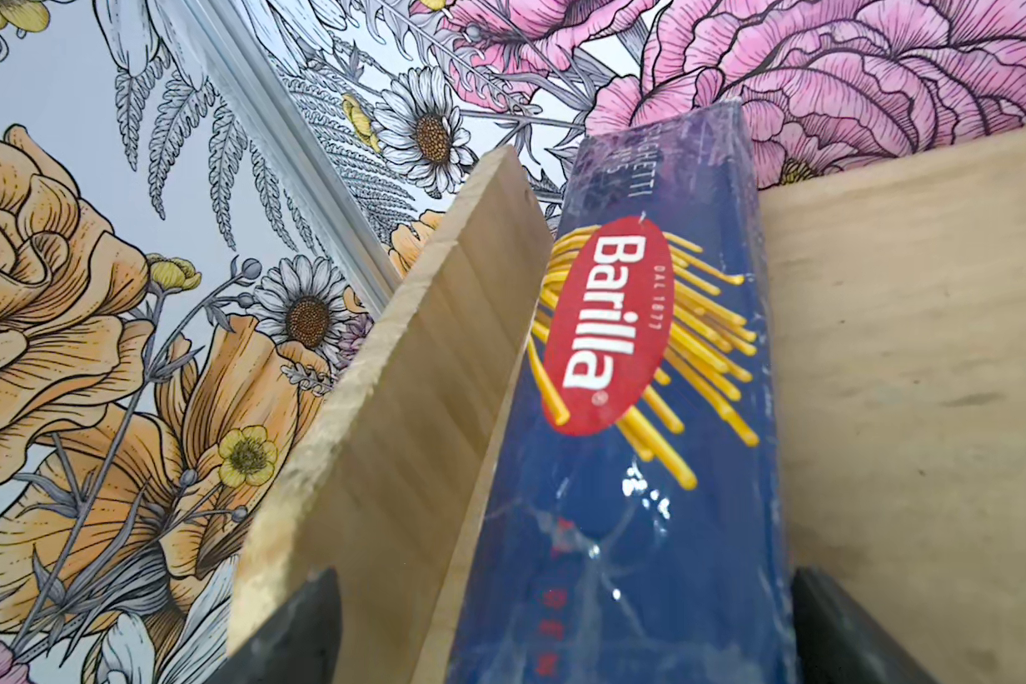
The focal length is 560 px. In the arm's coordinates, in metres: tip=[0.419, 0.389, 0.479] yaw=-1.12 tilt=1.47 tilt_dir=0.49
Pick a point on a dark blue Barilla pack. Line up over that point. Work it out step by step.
Dark blue Barilla pack: pixel (621, 644)
Where the gripper would land: (558, 601)
Offset right in the image ≈ 0.011 m
Offset up in the image ≈ -0.010 m
Image right, in the arm's axes = (cos(yaw), sin(yaw)) = (cos(-1.12), sin(-1.12)) = (0.436, -0.900)
Image up, in the arm's axes = (-sin(yaw), cos(yaw)) = (0.900, 0.436)
Move = offset right × image right + offset up × image up = 0.011 × (0.436, -0.900) + (-0.010) × (0.900, 0.436) = (-0.004, -0.014) m
New position = tip + move = (0.419, 0.389) + (-0.004, -0.014) = (0.415, 0.375) m
Distance to move = √((-0.004)² + (-0.014)²) = 0.015 m
Lined up already (within 0.02 m)? 0.015 < 0.02, so yes
